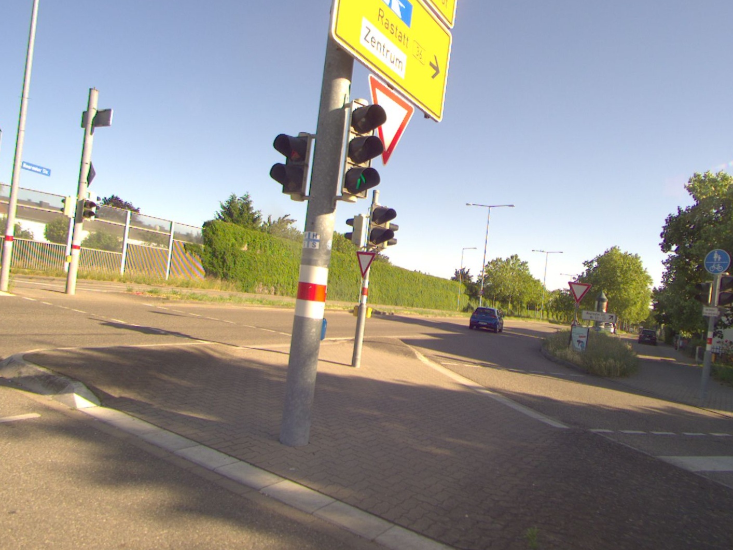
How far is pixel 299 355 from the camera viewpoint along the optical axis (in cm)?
1063

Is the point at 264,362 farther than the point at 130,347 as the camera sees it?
Yes

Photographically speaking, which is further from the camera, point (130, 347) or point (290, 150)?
point (130, 347)

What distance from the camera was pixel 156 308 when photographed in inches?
642

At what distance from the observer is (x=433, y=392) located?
8.39m

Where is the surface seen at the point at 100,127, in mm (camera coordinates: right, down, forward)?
(-8275, -4426, 16841)

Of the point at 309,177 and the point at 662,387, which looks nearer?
the point at 309,177

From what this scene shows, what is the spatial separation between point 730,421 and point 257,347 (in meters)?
9.76

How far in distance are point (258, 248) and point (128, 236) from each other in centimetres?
1322

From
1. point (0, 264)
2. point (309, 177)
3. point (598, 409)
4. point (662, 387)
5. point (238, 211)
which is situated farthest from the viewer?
point (238, 211)

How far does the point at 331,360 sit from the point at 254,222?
2070 inches

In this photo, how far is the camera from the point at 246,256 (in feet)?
155

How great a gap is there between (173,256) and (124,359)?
124 ft

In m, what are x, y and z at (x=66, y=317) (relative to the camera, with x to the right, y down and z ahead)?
(-6.57, 0.91, 11.72)

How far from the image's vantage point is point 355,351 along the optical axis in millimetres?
12402

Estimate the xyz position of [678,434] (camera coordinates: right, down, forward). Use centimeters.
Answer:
(502, 246, 783)

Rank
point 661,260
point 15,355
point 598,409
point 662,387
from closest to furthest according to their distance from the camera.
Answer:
point 15,355, point 598,409, point 662,387, point 661,260

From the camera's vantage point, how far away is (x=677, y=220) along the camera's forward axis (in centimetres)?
2662

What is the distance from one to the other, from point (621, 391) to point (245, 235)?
4131 cm

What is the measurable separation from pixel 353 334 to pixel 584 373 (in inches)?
288

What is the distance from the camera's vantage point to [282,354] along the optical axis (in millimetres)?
10315

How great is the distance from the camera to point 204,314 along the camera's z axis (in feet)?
55.0

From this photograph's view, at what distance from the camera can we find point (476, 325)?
30141 mm
